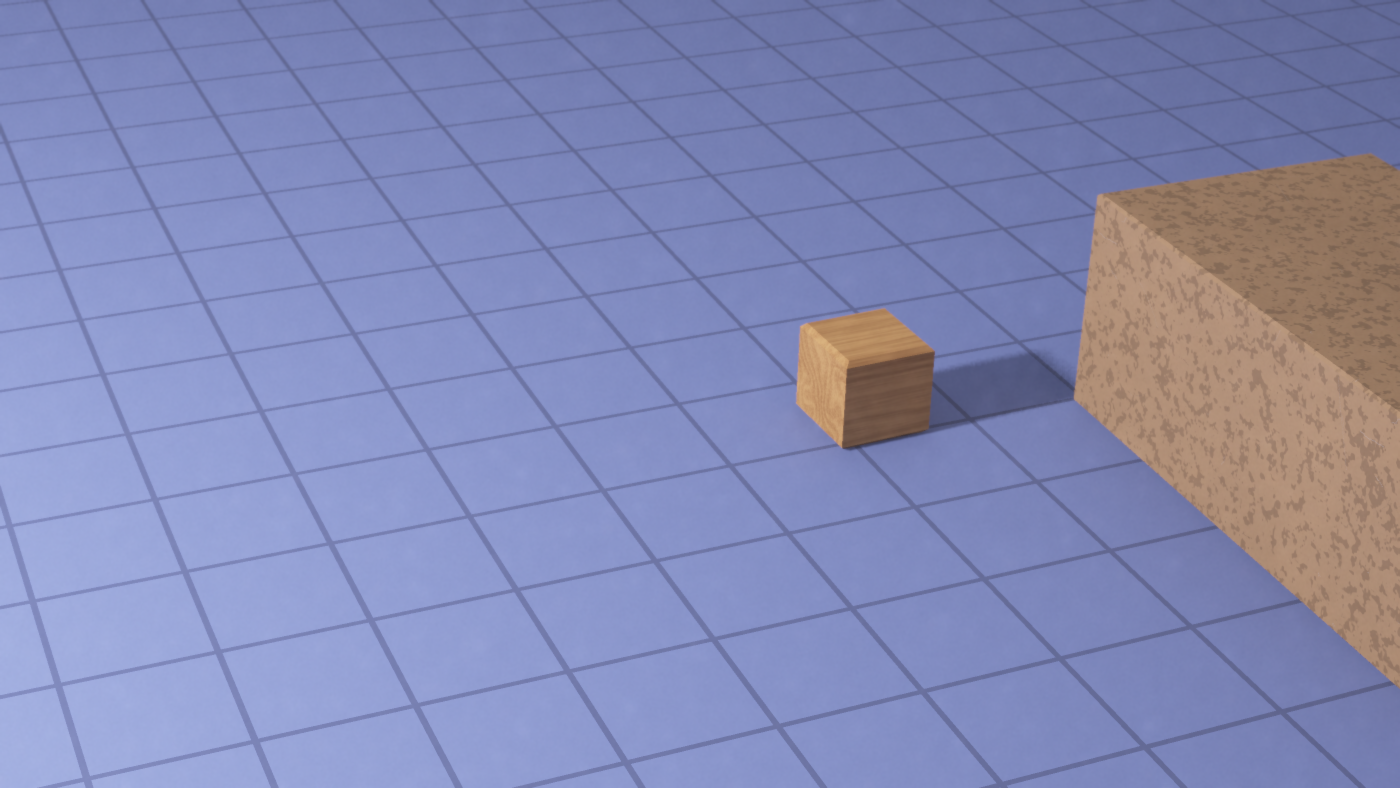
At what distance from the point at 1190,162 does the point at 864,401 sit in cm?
24.9

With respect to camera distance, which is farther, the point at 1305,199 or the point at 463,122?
the point at 463,122

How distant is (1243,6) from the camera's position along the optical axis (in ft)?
3.212

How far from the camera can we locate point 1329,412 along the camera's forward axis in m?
0.551

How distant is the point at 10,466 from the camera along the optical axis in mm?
619

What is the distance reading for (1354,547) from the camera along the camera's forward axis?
0.551 metres

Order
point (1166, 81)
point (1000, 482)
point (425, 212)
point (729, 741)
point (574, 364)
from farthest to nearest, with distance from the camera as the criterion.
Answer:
point (1166, 81), point (425, 212), point (574, 364), point (1000, 482), point (729, 741)

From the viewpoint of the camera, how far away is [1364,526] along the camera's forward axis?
0.546m

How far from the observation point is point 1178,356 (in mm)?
610

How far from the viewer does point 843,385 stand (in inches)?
24.71

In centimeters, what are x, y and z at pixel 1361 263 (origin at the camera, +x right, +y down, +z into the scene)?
(17.2, -3.4, 59.8)

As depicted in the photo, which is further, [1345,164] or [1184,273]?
[1345,164]

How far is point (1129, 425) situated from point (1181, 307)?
1.85 inches

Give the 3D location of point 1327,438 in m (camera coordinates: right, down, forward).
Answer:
(0.151, 0.011, 0.554)

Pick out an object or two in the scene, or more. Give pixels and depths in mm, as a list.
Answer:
- cube [864,378]: 628 mm

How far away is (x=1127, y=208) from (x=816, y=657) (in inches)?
6.39

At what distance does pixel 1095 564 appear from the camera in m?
0.589

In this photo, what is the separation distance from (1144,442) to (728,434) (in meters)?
0.115
